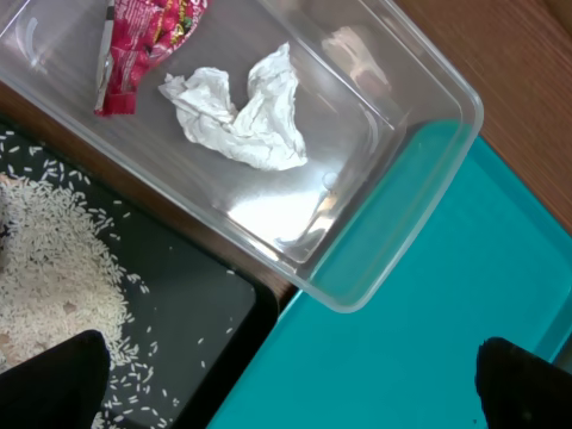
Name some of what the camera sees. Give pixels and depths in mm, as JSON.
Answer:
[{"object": "red wrapper", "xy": [144, 37], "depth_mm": 278}, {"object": "tub", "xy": [389, 179], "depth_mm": 350}, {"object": "black tray", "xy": [199, 311], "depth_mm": 329}]

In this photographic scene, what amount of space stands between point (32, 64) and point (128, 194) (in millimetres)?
114

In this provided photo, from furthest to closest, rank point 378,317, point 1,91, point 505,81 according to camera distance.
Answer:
1. point 505,81
2. point 378,317
3. point 1,91

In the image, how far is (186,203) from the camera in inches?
10.21

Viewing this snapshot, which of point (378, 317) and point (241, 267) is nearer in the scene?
point (241, 267)

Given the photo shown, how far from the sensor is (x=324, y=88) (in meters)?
0.345

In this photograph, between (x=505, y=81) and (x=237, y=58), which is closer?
(x=237, y=58)

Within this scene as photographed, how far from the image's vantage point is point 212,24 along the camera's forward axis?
1.040 feet

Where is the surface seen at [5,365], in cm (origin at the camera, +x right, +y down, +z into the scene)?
(-20.9, 11.2, 29.0)

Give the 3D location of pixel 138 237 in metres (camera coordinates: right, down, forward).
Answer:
(-0.118, 0.019, 0.312)

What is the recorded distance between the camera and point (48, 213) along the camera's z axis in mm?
292

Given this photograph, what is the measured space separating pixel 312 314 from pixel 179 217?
14.8 centimetres

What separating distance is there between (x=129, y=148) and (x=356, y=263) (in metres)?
0.197

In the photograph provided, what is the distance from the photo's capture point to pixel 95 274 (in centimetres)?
30.3

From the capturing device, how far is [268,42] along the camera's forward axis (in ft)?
1.081

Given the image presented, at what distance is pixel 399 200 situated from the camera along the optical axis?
1.001 ft

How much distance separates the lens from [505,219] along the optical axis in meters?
0.411

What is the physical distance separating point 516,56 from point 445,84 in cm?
20.2
